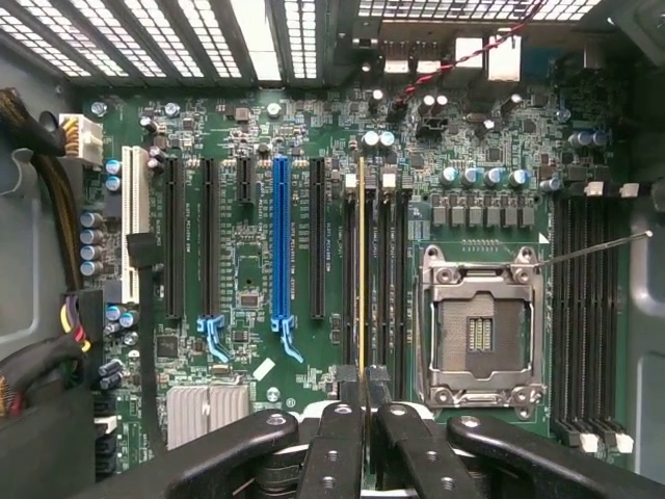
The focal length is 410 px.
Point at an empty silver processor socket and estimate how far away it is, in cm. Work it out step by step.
Position in the image: (480, 322)
Endpoints: (480, 264), (480, 406)
Size in the image = 406 − 264 = 142 px
Physical size ≈ 8.3 cm
Depth = focal length × physical size / size in the image = 410 × 8.3 / 142 = 24.0 cm
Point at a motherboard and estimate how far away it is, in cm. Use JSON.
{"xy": [248, 270], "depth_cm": 23.8}
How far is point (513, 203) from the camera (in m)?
0.24
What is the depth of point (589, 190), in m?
0.22
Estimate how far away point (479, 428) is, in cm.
9.7
